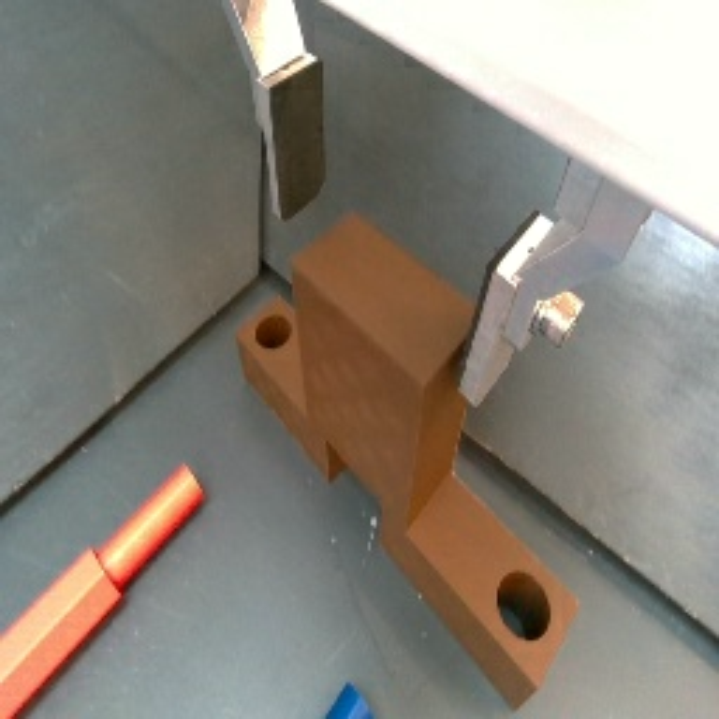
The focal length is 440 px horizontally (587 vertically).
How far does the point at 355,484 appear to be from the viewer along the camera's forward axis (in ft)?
0.727

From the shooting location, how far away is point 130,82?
0.701 ft

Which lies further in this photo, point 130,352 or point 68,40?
point 130,352

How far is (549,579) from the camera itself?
165 mm

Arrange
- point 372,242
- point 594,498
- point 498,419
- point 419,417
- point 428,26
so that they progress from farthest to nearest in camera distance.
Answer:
point 498,419, point 594,498, point 372,242, point 419,417, point 428,26

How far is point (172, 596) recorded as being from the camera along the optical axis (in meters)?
0.194

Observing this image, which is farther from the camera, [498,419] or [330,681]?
[498,419]

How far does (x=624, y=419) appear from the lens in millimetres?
193

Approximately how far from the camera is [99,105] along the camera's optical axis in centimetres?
20.5

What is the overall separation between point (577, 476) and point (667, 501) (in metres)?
0.035

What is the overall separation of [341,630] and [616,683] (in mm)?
112

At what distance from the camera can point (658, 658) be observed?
18.0cm

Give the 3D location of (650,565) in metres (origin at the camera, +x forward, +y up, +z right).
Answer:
(0.186, -0.065, 0.128)

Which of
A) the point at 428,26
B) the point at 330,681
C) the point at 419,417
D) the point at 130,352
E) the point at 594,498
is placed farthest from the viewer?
the point at 130,352

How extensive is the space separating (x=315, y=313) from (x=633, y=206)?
9.7cm

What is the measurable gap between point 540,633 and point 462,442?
8.4 cm

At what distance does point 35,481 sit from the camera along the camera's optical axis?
0.730 feet

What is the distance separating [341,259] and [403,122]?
5.00 inches

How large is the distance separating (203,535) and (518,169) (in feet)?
0.669

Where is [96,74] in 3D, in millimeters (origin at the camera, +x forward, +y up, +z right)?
(201, 100, -117)

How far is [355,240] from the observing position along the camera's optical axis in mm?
156

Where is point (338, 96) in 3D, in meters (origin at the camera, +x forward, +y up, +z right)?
(0.269, 0.123, -0.008)

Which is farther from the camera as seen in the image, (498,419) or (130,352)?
(130,352)
